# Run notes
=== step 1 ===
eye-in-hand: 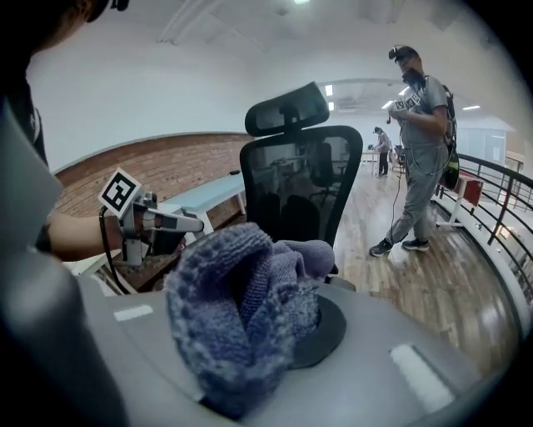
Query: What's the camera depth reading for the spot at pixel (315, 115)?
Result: The depth is 0.336 meters.
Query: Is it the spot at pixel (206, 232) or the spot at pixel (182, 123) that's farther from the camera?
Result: It's the spot at pixel (182, 123).
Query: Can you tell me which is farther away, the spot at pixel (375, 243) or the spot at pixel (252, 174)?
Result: I think the spot at pixel (375, 243).
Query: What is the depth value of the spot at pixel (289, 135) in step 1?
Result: Looks like 0.430 meters.
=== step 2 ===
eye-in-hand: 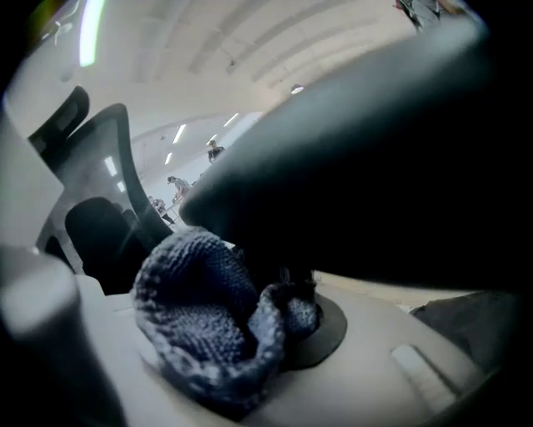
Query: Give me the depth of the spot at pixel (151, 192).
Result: 3.586 meters, roughly.
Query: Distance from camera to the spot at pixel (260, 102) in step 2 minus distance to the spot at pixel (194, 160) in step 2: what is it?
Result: Looks like -0.856 meters.
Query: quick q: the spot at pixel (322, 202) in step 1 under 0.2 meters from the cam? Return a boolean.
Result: false
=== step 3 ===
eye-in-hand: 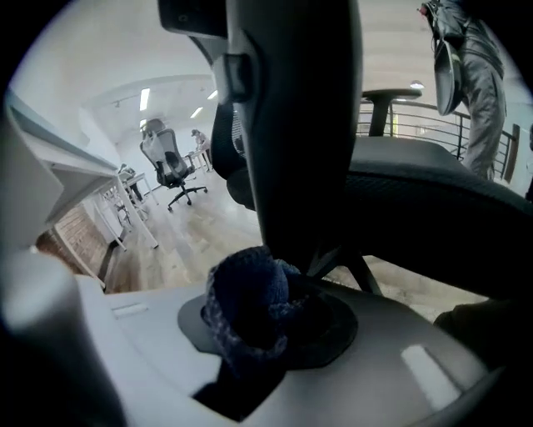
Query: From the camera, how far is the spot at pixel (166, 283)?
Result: 0.555 meters or so.
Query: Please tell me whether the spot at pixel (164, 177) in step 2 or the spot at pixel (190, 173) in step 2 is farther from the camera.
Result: I think the spot at pixel (190, 173) in step 2.
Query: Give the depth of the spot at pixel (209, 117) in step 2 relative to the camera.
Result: Estimated at 2.481 meters.
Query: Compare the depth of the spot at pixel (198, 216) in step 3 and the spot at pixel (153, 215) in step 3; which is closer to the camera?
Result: It's the spot at pixel (198, 216) in step 3.
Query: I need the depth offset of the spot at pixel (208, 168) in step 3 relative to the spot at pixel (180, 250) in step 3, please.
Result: 2.969 meters more distance.
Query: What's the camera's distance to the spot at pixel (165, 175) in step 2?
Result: About 3.791 meters.
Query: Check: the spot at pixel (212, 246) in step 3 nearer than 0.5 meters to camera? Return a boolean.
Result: false
